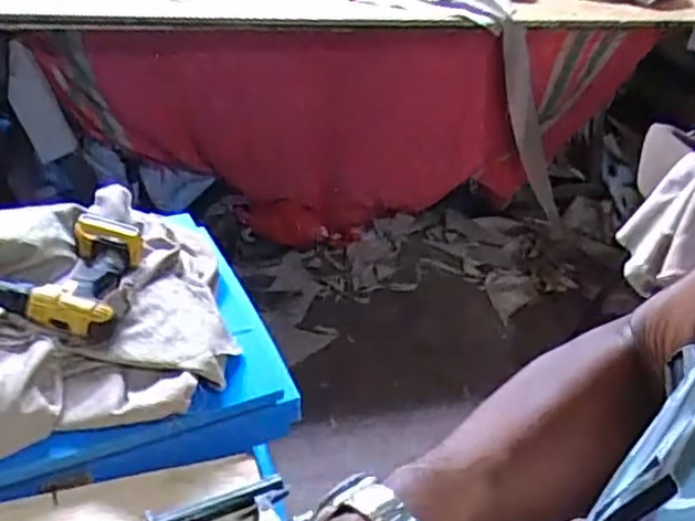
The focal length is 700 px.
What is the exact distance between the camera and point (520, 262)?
7.086 ft

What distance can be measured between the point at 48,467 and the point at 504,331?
1.271 metres

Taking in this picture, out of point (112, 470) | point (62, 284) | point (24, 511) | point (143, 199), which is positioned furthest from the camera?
point (143, 199)

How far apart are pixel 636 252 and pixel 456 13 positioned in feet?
2.765

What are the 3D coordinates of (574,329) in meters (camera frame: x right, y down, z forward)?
(0.640, 0.195, 1.956)

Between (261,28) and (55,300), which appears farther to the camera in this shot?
(261,28)

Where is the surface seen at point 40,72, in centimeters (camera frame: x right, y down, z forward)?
(-75.0, -46.1, 172.6)

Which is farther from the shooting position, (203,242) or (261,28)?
(261,28)

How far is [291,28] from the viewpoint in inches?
67.71

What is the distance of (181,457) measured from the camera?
3.435ft

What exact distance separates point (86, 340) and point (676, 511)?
3.067 ft

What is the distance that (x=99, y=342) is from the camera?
1.041 meters

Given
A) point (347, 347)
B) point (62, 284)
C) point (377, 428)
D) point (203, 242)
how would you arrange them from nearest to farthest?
point (62, 284), point (203, 242), point (377, 428), point (347, 347)

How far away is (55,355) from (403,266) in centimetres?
127.5

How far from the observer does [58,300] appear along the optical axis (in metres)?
1.047

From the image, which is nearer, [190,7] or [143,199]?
[190,7]

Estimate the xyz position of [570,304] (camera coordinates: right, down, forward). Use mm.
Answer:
(644, 126, 1998)

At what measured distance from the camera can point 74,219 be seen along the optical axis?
3.851 ft

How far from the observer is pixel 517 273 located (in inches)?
83.48

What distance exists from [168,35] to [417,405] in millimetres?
1057

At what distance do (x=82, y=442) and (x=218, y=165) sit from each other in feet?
4.093

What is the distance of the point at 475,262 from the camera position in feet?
7.085

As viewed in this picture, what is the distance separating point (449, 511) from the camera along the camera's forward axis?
0.338 m
